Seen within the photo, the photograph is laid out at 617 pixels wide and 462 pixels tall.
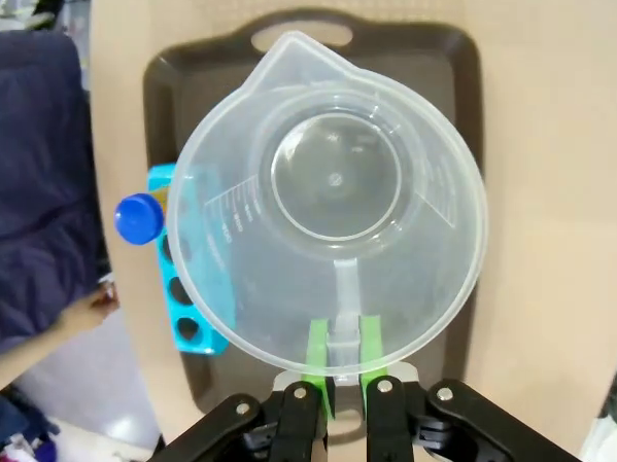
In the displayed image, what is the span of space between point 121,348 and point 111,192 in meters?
1.559

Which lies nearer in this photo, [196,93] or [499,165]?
[499,165]

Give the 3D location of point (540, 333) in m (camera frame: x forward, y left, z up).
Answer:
(0.327, -0.241, -0.106)

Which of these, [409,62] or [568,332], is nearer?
[409,62]

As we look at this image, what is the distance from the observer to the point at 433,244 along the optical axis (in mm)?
141

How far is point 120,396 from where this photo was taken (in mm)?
1719

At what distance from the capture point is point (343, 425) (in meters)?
0.376

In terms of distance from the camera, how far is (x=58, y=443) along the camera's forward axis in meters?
2.062

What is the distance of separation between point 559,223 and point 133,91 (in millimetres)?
434

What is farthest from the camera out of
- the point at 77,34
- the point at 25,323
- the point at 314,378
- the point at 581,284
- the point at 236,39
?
the point at 77,34

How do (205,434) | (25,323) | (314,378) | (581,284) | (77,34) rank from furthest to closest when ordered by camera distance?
(77,34)
(25,323)
(581,284)
(314,378)
(205,434)

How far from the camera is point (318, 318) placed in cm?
14.2

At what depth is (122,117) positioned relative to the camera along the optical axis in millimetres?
337

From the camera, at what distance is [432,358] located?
34.8 centimetres

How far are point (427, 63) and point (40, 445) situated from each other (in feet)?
10.680

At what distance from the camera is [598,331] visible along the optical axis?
0.316m

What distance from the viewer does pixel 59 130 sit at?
1.202 ft

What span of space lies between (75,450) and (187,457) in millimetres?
2997

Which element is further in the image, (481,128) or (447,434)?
(481,128)

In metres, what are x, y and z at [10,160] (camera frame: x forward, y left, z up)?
(0.310, 0.324, 0.080)

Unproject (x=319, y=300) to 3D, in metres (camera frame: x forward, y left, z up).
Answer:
(0.154, -0.005, -0.029)

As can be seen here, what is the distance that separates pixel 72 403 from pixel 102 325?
0.839m

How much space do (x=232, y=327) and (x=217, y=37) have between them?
0.263 metres
